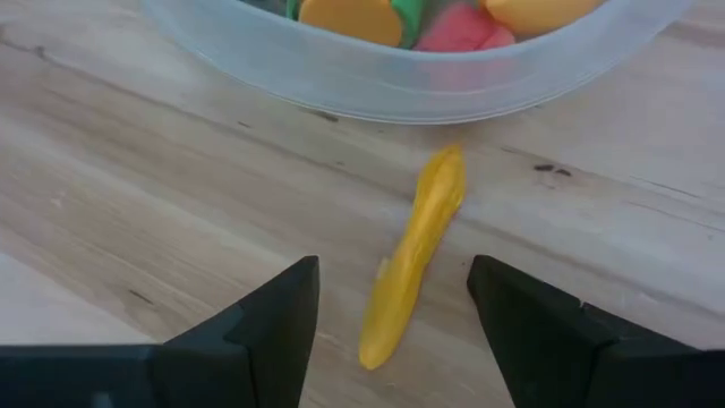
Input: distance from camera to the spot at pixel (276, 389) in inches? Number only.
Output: 2.7
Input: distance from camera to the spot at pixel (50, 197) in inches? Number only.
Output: 5.5
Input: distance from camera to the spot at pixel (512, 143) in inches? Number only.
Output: 4.5
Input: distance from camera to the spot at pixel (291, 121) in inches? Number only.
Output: 5.1
